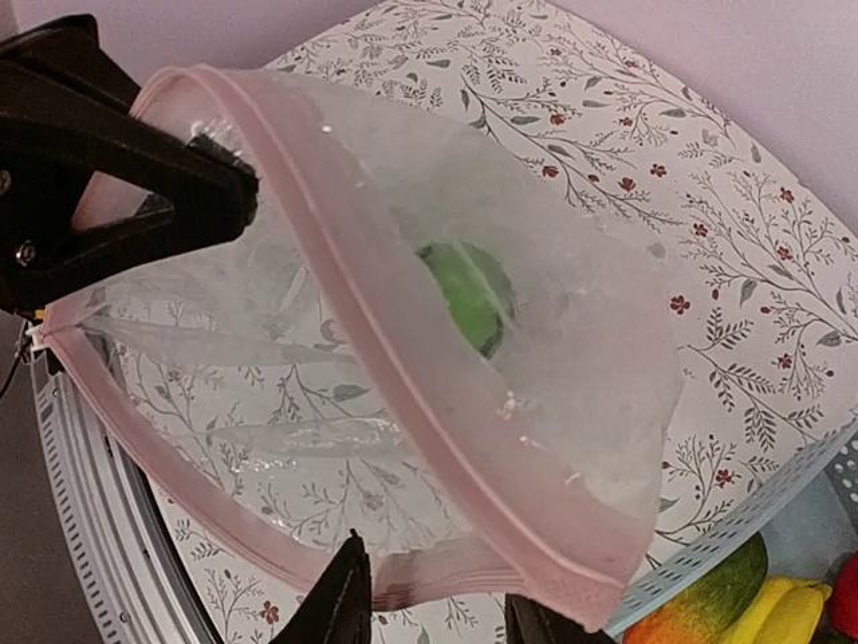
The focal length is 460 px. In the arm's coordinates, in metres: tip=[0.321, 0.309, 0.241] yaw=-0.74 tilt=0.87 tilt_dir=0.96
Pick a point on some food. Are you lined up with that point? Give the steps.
Food: pixel (695, 617)
Going straight down, the gripper lands at: (486, 524)
Gap right in the image ≈ 0.128 m
Gap up in the image ≈ -0.074 m
Image right, in the arm's axes = (cos(yaw), sin(yaw)) = (cos(-0.74), sin(-0.74)) = (0.738, -0.674)
Image up, in the arm's axes = (-sin(yaw), cos(yaw)) = (0.674, 0.738)
Move = gap right * image right + gap up * image up = 0.128 * (0.738, -0.674) + (-0.074) * (0.674, 0.738) = (0.045, -0.141) m
Target = tip + move = (0.321, 0.309) + (0.045, -0.141) = (0.366, 0.168) m
Length of the move = sqrt(0.045^2 + (-0.141)^2) = 0.148 m
Lined up (within 0.02 m)? 0.148 >= 0.02, so no
